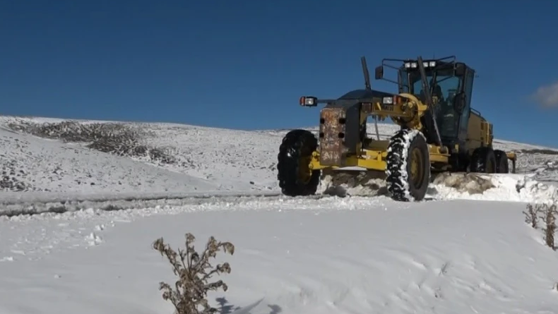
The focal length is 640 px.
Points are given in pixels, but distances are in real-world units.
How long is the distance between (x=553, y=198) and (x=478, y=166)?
3.26m

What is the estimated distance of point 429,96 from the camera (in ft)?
44.3

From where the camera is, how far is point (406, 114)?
13.0 meters

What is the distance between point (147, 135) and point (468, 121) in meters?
26.6

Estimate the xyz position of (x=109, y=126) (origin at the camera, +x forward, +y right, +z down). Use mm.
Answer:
(42022, -11212, -2005)

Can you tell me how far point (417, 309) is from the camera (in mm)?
5550

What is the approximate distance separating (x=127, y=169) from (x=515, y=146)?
50.1m

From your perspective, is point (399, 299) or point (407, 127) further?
point (407, 127)

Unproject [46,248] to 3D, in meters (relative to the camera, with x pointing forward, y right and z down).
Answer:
(5.49, -2.00, 0.79)

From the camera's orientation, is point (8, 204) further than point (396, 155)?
No

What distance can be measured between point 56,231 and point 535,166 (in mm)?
34199

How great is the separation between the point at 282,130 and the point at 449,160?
163 ft

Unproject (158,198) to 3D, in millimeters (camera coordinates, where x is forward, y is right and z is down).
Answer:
(12010, -2272, 786)

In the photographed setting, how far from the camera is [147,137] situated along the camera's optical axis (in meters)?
38.2

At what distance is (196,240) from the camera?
6.07 meters

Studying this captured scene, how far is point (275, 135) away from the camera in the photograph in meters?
51.1

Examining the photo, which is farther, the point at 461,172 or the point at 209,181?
the point at 209,181

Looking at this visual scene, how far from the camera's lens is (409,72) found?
1466 centimetres

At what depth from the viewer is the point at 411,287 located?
5.86 metres

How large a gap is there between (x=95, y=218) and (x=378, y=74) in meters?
8.39

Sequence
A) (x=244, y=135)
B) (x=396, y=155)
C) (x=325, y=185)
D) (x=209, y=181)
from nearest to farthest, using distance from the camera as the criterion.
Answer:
1. (x=396, y=155)
2. (x=325, y=185)
3. (x=209, y=181)
4. (x=244, y=135)

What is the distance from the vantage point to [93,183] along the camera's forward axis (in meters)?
19.8

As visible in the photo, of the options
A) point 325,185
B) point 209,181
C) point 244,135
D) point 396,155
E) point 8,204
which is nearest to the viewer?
point 8,204
